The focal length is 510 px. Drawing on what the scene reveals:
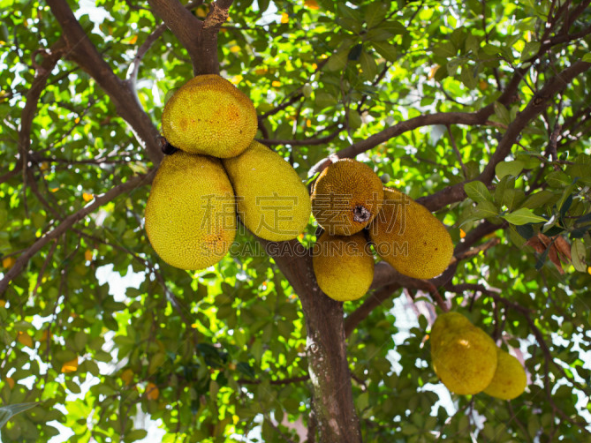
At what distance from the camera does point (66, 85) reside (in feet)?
8.56

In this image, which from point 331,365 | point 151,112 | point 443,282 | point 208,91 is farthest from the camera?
point 151,112

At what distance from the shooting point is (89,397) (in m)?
2.43

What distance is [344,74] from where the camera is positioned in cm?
201

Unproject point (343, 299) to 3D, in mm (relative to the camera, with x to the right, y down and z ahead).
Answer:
(146, 239, 1563)

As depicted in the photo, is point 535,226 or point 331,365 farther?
point 331,365

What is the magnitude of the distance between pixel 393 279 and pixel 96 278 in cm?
136

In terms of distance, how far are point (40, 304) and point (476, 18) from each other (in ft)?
8.34

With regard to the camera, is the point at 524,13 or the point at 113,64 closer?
the point at 524,13

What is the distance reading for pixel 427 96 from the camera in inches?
96.3

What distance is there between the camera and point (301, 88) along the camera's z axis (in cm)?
210

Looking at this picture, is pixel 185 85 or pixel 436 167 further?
pixel 436 167

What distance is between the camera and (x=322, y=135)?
266 centimetres

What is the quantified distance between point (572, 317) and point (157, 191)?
1905mm

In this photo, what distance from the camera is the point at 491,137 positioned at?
2815 mm

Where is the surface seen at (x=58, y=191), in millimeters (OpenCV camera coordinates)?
(-1137, -146, 2487)

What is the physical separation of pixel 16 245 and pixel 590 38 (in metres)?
2.67

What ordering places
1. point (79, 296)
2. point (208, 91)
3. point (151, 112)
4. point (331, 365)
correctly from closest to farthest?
point (208, 91), point (331, 365), point (79, 296), point (151, 112)

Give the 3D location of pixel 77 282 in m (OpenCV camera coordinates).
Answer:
(-0.94, 0.27, 2.23)

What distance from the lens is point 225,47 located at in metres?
2.58

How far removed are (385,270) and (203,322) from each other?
0.98 metres

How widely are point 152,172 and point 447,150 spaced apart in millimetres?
1596

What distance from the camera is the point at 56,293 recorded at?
2210 mm
